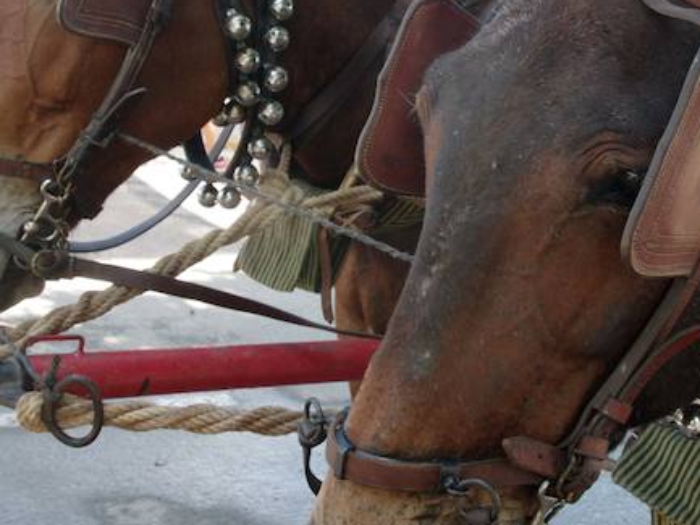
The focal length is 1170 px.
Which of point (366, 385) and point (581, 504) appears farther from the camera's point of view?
point (581, 504)

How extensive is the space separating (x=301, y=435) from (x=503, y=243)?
0.66 metres

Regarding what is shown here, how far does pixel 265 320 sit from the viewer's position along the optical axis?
20.6 feet

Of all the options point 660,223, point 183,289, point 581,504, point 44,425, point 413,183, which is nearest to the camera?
point 660,223

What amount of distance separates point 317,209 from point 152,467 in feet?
7.43

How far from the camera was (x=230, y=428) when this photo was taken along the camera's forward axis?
2383 millimetres

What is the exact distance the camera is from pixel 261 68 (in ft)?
8.56

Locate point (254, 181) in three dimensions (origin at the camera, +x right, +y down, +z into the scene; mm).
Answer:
(-225, -192, 2778)

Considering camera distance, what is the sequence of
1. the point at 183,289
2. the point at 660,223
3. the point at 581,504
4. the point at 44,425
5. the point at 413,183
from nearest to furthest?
the point at 660,223, the point at 413,183, the point at 44,425, the point at 183,289, the point at 581,504

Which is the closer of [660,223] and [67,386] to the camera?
[660,223]

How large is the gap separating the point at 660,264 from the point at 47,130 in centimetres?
154

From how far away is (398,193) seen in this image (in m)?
1.85

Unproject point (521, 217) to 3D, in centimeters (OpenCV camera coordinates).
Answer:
(20, -5, 139)

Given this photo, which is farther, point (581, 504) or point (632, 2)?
point (581, 504)

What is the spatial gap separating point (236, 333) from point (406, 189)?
14.0ft

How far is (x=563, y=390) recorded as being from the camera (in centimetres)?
146

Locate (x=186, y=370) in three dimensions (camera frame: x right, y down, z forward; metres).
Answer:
(-0.34, 0.23, 2.49)

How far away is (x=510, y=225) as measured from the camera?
4.57ft

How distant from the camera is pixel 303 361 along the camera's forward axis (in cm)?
260

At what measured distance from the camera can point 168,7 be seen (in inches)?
96.8

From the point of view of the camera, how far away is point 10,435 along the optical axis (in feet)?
15.5

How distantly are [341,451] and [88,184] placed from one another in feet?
4.28

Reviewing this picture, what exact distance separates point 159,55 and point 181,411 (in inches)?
30.1
